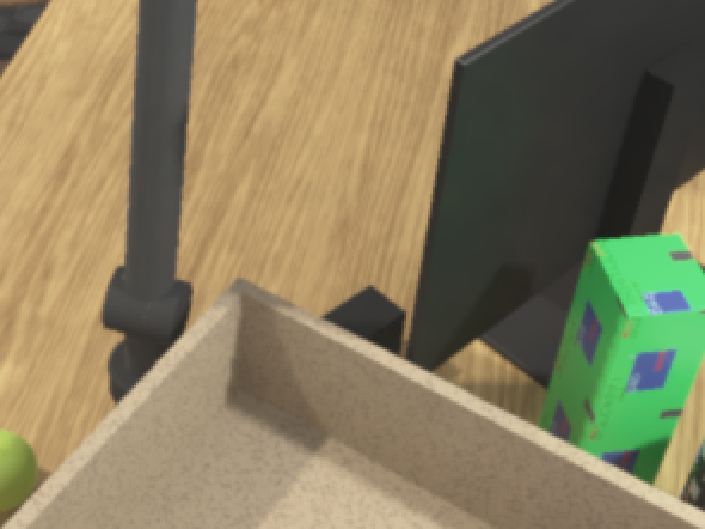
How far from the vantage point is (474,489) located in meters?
1.059

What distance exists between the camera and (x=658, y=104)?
104.8 centimetres

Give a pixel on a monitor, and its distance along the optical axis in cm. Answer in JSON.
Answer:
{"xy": [622, 104], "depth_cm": 104.7}

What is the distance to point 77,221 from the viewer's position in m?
1.271

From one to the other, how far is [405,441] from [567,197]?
0.745 ft

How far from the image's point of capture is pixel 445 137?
87.9 centimetres

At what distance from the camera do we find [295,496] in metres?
1.075

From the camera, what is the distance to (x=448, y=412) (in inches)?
40.13

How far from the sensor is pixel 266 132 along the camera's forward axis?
54.58 inches

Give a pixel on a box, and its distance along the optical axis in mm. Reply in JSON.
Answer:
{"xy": [632, 350], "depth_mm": 978}

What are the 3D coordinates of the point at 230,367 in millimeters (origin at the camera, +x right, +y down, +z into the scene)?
(-101, 85, 1107)

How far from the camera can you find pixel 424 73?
147.7cm

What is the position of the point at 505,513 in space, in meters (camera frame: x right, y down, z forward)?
(0.112, 0.186, 1.057)
